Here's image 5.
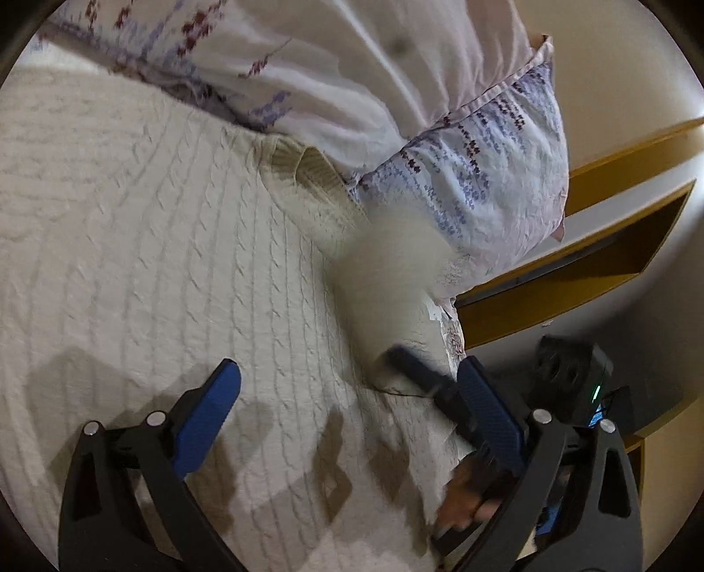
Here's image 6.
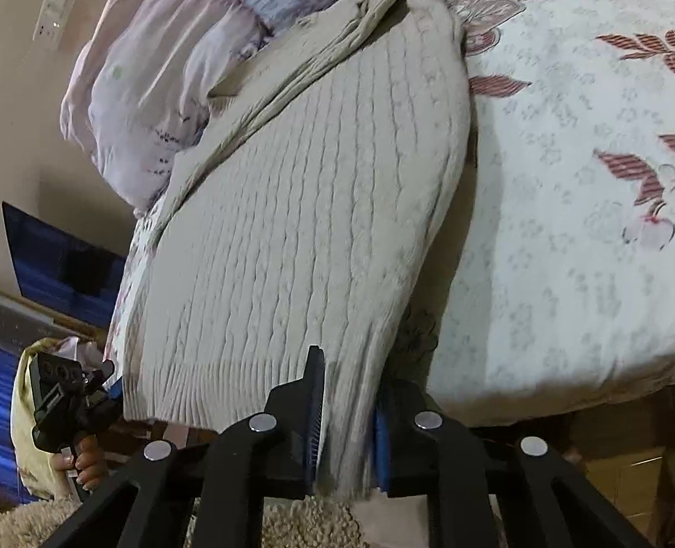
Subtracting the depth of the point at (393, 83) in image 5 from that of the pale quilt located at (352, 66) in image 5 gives -2.5 cm.
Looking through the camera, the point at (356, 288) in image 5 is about 22.2 cm away.
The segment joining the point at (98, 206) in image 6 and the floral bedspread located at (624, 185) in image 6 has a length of 120.7 cm.
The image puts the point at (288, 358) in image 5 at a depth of 15.3 cm.
